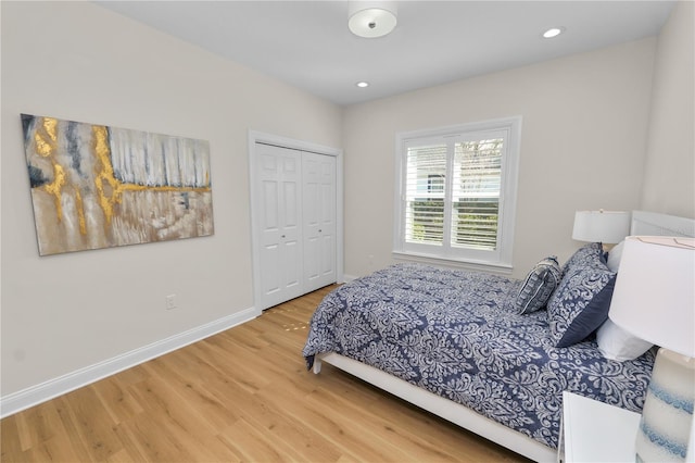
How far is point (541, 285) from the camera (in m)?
1.817
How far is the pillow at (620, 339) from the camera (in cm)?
132.1
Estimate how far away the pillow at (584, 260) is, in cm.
197.8
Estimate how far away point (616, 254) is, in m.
1.814
